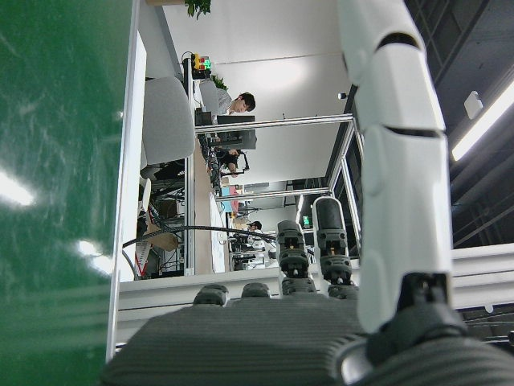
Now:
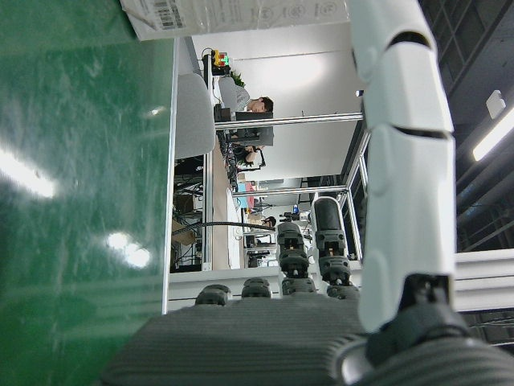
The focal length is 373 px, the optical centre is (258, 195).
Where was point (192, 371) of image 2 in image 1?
on the gripper
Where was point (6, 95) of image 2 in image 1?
out of view
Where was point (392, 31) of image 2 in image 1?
moved
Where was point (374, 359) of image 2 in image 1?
on the gripper
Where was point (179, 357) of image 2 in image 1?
on the gripper
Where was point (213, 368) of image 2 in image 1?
on the gripper
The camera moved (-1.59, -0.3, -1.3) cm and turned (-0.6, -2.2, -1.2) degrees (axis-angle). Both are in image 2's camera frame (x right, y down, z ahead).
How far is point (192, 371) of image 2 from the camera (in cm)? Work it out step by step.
Same point in image 1: it moves with the camera, so can't triangulate
Estimated depth ≈ 7.1 cm
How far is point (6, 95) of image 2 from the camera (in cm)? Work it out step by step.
Same point in image 1: out of view, so can't triangulate
Estimated depth ≈ 14.4 cm
